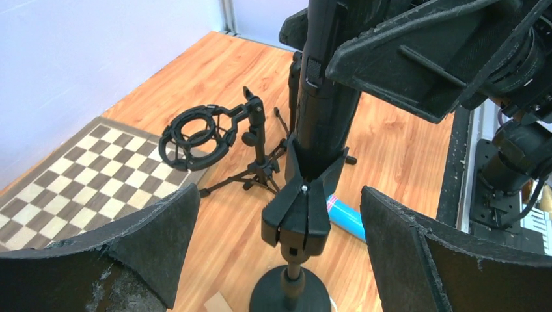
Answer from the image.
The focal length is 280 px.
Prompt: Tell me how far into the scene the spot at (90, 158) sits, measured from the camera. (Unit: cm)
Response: I'd say 51.2 cm.

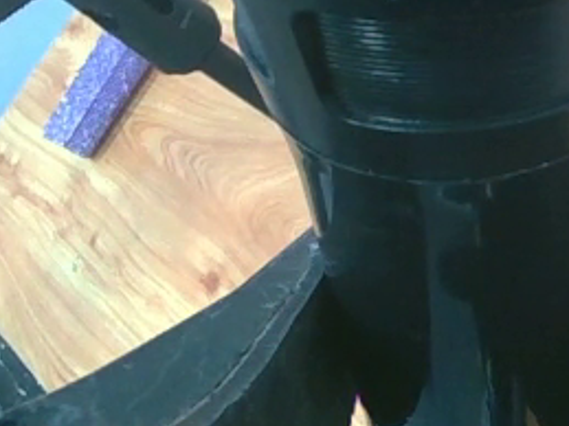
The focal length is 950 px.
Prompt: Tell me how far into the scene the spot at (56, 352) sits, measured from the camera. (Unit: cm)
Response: I'd say 65.8 cm.

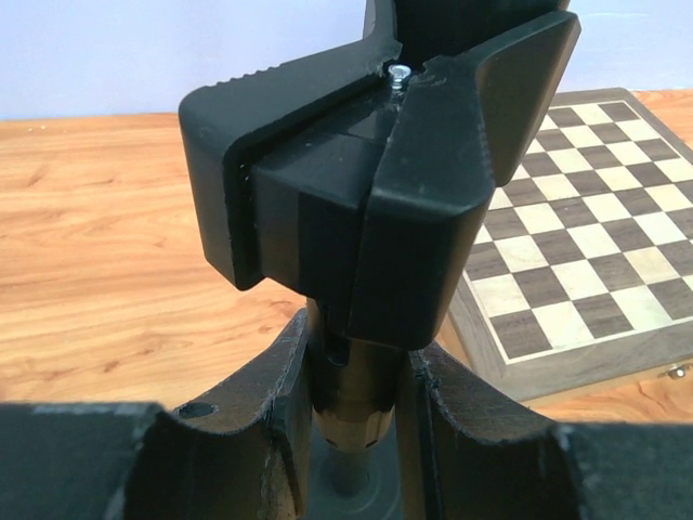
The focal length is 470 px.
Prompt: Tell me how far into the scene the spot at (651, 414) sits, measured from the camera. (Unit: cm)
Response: I'd say 28.6 cm.

